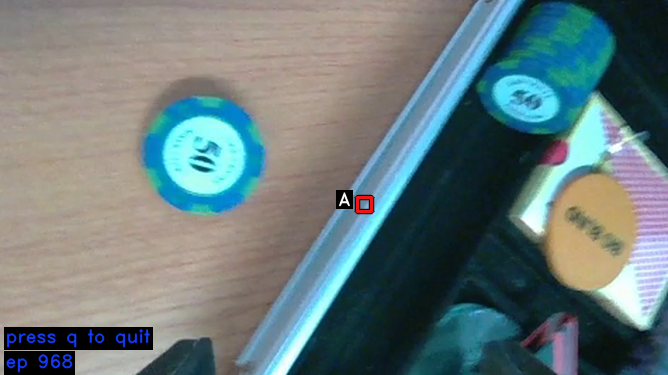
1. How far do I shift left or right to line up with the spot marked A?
0.5 centimetres right
